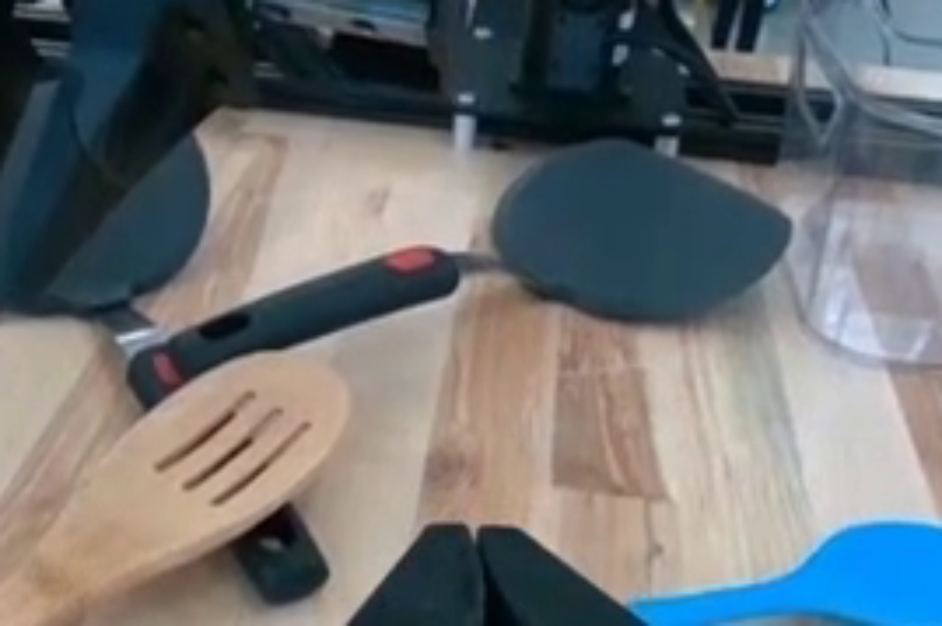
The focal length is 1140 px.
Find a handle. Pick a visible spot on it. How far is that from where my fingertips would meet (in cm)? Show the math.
Where the fingertips would meet: pixel (482, 573), depth ≈ 10.9 cm
Handle: pixel (404, 281), depth ≈ 42.3 cm
Forward = object depth - fingertip depth = 42.3 - 10.9 = 31.4 cm
Right of the fingertips ≈ 0.2 cm
Down from the fingertips ≈ -5.5 cm
Straight-line distance = sqrt(forward^2 + right^2 + down^2) = sqrt(31.4^2 + 0.2^2 + (-5.5)^2) = 31.9 cm
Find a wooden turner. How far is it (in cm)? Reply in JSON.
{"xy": [215, 459], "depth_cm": 35.3}
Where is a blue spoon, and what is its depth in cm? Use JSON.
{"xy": [901, 578], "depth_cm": 34.0}
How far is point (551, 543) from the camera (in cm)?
36.5
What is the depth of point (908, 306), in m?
0.488
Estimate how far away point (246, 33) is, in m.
0.257
